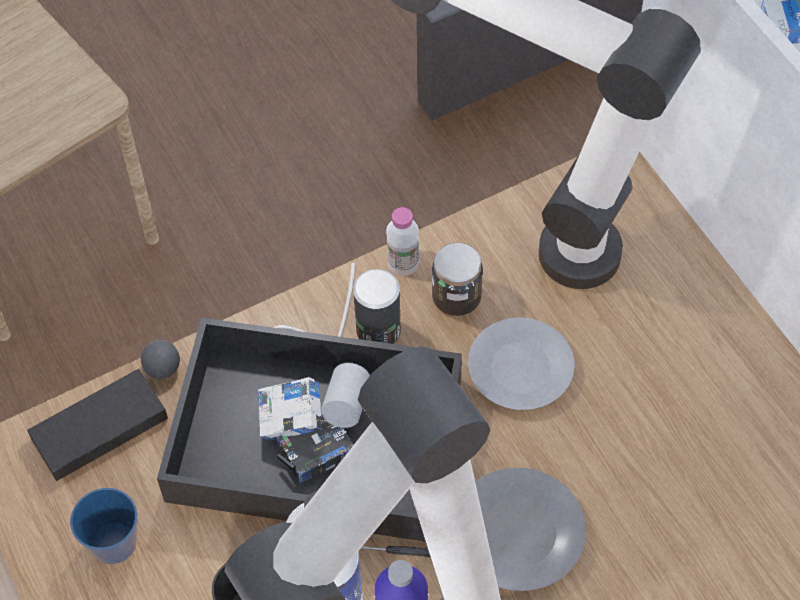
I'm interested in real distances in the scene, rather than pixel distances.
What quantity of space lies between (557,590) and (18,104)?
1555mm

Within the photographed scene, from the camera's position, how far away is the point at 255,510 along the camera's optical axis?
86.87 inches

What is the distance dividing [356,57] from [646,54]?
1856 millimetres

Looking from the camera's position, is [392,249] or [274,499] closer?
[274,499]

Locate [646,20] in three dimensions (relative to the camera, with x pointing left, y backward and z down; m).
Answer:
(-0.309, -2.009, -0.351)

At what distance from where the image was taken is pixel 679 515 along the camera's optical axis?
2.21 meters

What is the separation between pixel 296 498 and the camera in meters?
2.15

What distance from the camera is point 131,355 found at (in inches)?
131.58

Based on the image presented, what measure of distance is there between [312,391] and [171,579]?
1.050ft

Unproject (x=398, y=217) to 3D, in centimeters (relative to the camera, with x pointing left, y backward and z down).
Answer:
(0.2, -233.6, -12.0)

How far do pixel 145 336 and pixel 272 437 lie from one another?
1171 mm

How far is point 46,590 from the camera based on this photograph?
2169 mm

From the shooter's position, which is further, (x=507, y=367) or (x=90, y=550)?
(x=507, y=367)

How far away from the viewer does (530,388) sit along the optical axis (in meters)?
2.32

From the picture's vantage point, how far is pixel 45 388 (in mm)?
3303

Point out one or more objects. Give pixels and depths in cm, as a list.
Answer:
- can [377,306]: 226.0 cm
- plate [530,527]: 220.3 cm

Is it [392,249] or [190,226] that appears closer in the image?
[392,249]

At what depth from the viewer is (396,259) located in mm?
2396
